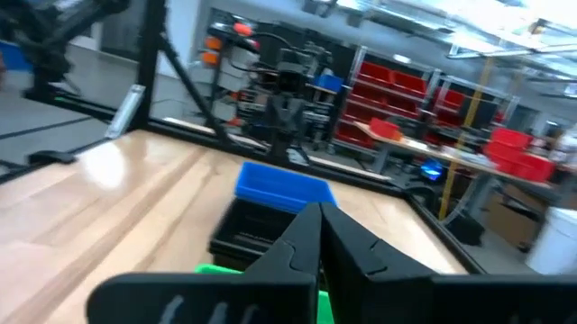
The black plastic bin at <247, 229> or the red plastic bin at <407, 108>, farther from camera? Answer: That's the red plastic bin.
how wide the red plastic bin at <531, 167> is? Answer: Maybe 27.7 centimetres.
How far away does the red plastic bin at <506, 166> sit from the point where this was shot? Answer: Looks like 232.6 centimetres.
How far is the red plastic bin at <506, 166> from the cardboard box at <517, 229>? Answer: It's about 84.7 centimetres.
